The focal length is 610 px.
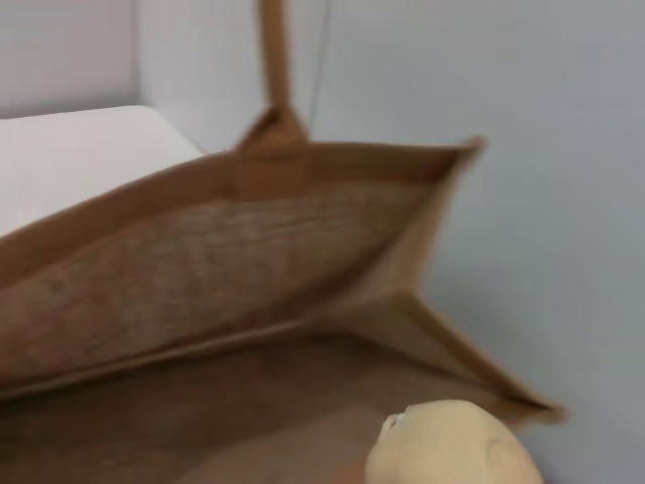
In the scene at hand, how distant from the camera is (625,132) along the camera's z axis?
348 millimetres

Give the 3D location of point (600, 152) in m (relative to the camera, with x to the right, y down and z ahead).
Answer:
(0.160, -0.054, 0.364)

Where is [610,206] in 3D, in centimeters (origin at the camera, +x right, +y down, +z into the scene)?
(16.7, -2.2, 36.6)

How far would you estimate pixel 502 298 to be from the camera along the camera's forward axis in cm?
45.2

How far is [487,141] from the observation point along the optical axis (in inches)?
16.90

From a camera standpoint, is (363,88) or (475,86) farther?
(363,88)

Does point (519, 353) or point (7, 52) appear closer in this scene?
point (519, 353)

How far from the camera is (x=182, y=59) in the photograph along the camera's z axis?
29.64 inches

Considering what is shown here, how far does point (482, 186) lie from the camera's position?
443 mm

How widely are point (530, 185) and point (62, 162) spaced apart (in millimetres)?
537

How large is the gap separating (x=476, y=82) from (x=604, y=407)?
23.4 centimetres

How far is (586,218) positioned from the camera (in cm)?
38.1

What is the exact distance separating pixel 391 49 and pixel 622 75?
0.191 meters

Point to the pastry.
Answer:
(454, 449)

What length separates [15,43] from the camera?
2.434 ft

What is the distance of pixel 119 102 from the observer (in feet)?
2.889

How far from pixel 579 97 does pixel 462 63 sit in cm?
9.5
